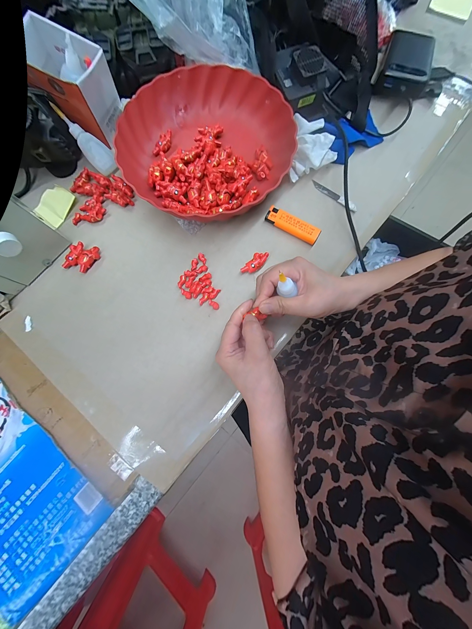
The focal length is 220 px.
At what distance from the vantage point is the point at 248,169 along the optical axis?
33.1cm

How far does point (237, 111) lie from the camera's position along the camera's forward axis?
14.01 inches

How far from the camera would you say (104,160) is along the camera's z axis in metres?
0.339

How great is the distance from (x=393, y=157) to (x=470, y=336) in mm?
346

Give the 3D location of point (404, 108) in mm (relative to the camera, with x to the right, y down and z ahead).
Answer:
(279, -340, 366)

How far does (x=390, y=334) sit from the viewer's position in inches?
7.69

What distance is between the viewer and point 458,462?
0.374ft

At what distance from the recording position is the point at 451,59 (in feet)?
1.377

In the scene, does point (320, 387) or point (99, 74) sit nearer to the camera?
point (320, 387)

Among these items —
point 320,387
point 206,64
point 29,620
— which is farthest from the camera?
point 206,64

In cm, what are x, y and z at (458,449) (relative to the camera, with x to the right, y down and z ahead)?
(11.9, 7.2, 11.8)

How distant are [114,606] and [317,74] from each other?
122.3 centimetres

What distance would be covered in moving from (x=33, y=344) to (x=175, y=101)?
424mm

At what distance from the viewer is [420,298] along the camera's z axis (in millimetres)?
188

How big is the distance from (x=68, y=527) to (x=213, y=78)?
63.0 centimetres

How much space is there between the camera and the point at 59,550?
24.6 cm

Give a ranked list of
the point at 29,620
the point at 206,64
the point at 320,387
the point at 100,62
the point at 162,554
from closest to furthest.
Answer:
the point at 320,387 < the point at 29,620 < the point at 100,62 < the point at 206,64 < the point at 162,554

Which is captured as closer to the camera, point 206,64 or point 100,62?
point 100,62

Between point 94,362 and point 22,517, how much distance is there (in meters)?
0.185

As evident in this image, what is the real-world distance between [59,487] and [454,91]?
33.66 inches

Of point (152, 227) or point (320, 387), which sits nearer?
point (320, 387)

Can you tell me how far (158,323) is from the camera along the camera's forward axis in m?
0.300

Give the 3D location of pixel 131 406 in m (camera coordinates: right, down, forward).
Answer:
(-0.133, 0.116, 0.280)
